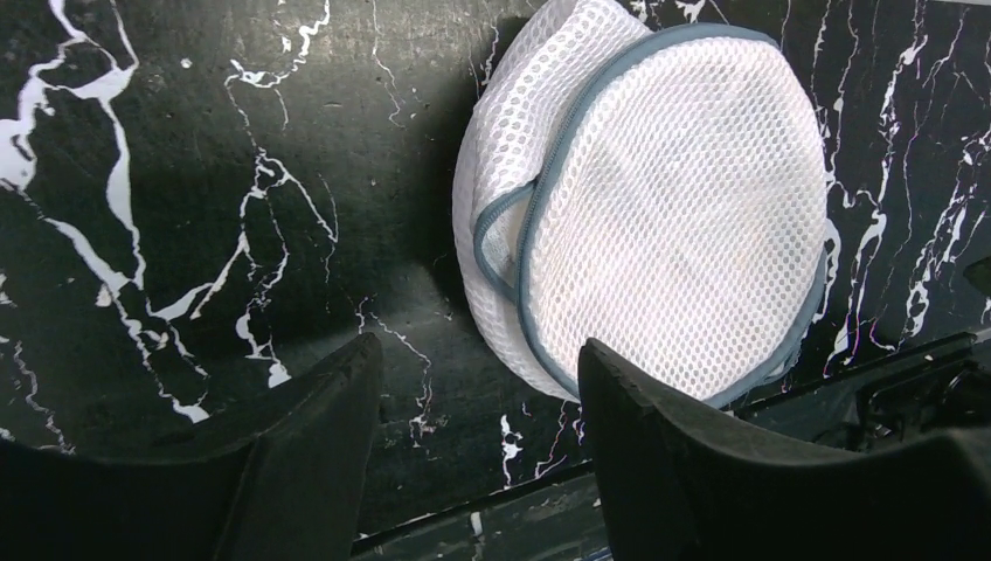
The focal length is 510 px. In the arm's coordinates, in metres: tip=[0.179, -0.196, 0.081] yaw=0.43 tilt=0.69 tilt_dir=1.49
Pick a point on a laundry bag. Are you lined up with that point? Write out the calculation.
Laundry bag: pixel (638, 213)
Where the gripper would land if lowered straight down: (417, 283)
Error right in the picture ≈ 0.083 m
Error up in the picture ≈ 0.030 m
Picture right, in the arm's axes = (cos(yaw), sin(yaw)) = (cos(0.43), sin(0.43)) = (0.909, 0.417)
Picture up, in the arm's axes = (-sin(yaw), cos(yaw)) = (-0.417, 0.909)
Move = error right × picture right + error up × picture up = 0.083 × (0.909, 0.417) + 0.030 × (-0.417, 0.909) = (0.063, 0.062) m
Target = tip + move = (0.179, -0.196) + (0.063, 0.062) = (0.242, -0.134) m
Distance to move = √(0.063² + 0.062²) = 0.088 m
Lined up (within 0.02 m)? 0.088 ≥ 0.02, so no
